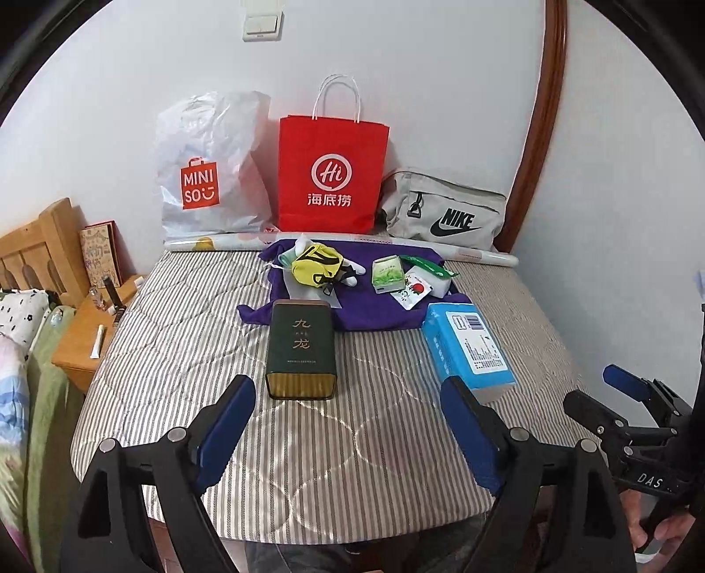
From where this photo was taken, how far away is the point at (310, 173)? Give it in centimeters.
Roughly 52.2 centimeters from the viewpoint.

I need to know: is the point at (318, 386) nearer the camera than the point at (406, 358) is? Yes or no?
Yes.

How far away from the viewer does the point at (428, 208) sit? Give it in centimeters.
I'd say 59.0 centimeters.

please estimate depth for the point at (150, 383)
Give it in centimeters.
29.3 centimeters from the camera.

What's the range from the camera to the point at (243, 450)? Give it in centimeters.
Maybe 26.2 centimeters.

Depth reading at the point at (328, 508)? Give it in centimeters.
It's roughly 22.8 centimeters from the lens.

